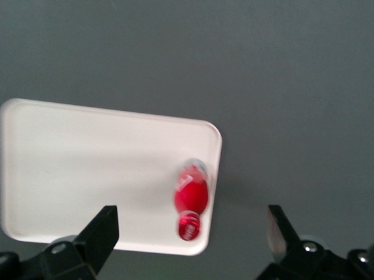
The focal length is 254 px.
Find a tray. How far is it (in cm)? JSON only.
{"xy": [91, 162], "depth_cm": 44.0}
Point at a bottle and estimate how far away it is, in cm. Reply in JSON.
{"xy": [192, 193], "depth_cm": 35.8}
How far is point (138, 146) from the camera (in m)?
0.44
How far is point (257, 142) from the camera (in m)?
0.46
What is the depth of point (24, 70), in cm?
40.5
